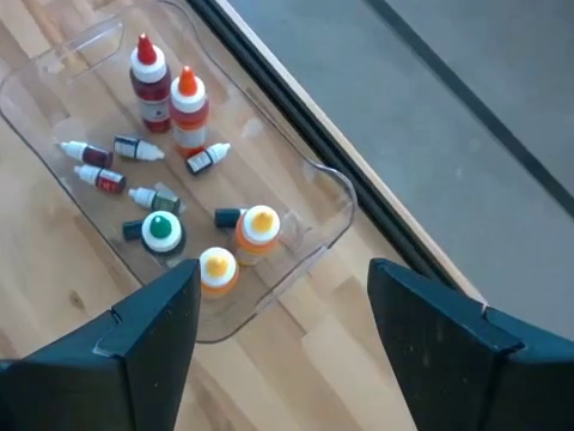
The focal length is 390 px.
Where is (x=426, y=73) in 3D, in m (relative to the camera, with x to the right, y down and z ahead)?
(0.562, -0.576, 1.621)

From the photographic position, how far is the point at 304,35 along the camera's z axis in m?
1.537

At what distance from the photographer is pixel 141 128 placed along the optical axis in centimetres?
39.1

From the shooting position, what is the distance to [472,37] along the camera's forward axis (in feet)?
5.671

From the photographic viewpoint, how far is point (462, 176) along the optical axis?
1.513 meters

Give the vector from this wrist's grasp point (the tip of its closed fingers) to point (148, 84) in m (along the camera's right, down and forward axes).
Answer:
(-0.119, -0.129, 0.208)

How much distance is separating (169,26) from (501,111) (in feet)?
5.214

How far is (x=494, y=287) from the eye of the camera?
1.403 meters

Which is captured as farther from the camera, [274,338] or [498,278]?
[498,278]

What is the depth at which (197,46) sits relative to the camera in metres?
0.433

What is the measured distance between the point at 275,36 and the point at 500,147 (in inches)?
38.82

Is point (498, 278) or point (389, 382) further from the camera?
point (498, 278)

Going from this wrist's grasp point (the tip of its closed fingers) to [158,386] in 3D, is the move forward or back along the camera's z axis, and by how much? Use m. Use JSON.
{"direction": "back", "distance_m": 0.040}

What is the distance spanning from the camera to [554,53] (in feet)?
5.898

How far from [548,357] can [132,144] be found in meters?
0.382

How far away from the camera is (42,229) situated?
343 millimetres

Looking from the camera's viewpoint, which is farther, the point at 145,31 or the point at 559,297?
the point at 559,297

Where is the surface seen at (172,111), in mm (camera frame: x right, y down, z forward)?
(-97, -87, 322)

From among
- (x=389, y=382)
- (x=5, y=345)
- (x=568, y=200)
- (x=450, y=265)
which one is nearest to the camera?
(x=5, y=345)

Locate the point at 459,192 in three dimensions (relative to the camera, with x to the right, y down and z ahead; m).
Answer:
(0.637, -0.087, 1.491)

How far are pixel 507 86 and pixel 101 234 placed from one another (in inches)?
71.44

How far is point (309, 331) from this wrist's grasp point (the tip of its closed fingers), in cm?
27.9

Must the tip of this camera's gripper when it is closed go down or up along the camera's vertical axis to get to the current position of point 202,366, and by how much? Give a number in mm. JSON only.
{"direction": "down", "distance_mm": 117}

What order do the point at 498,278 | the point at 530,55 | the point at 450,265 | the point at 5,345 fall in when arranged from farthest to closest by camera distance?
the point at 530,55 → the point at 498,278 → the point at 450,265 → the point at 5,345

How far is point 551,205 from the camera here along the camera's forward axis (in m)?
1.563

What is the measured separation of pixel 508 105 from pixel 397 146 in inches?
22.21

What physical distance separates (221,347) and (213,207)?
13.3cm
